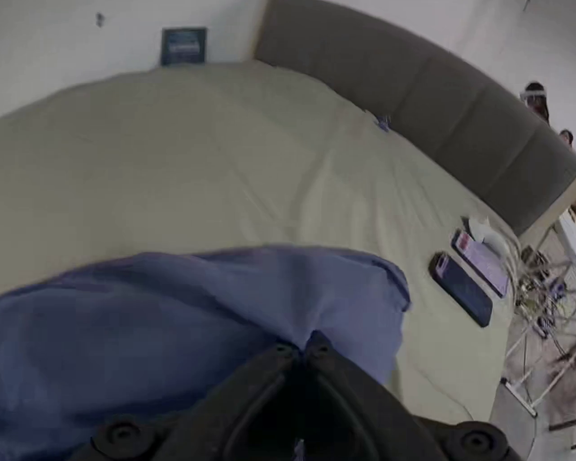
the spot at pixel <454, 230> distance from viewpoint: 17.2 inches
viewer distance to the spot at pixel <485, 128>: 17.6 inches
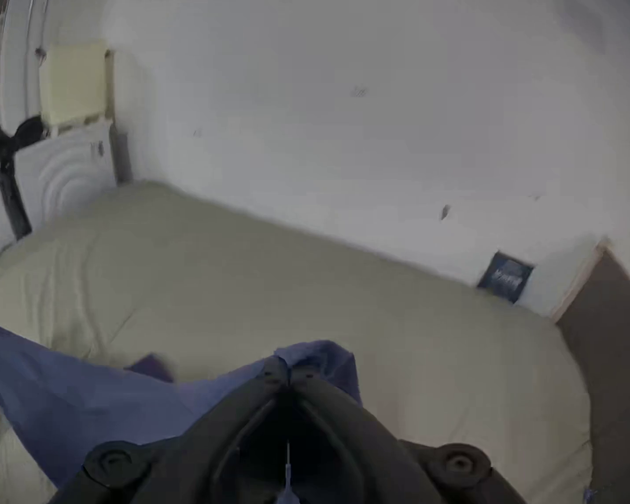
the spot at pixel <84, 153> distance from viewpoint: 32.0 inches
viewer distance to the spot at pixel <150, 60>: 30.4 inches
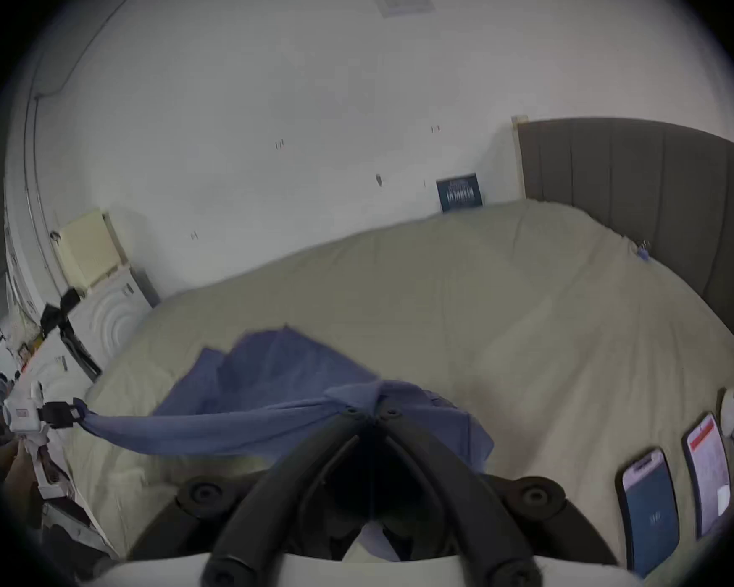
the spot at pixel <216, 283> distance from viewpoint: 42.0 inches
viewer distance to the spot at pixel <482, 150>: 30.7 inches
